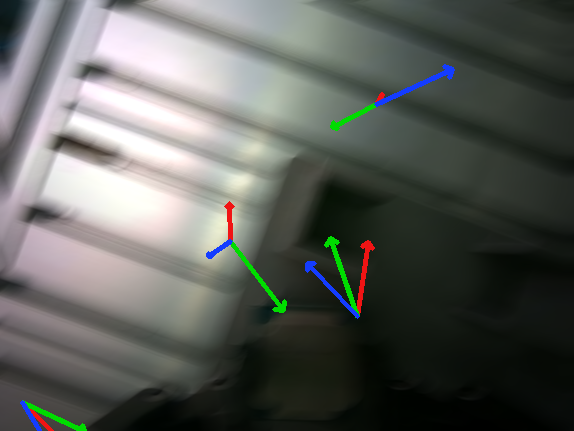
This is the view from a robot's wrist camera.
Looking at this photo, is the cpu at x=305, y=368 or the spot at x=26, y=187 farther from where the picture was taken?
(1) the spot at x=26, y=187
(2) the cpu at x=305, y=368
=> 1
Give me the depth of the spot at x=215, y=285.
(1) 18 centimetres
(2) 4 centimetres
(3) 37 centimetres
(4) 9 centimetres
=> 1
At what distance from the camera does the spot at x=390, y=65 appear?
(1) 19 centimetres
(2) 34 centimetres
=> 1
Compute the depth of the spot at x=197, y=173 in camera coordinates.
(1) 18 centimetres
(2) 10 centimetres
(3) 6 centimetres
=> 1
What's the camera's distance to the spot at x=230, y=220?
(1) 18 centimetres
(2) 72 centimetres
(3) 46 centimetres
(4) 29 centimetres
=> 1
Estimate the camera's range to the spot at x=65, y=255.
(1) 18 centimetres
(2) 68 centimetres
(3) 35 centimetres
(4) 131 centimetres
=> 1
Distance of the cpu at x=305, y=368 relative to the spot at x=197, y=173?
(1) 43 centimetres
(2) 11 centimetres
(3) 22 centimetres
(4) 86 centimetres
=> 2
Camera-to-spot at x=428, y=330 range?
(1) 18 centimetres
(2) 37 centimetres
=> 1
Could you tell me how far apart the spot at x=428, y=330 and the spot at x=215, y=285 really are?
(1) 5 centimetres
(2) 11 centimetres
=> 2
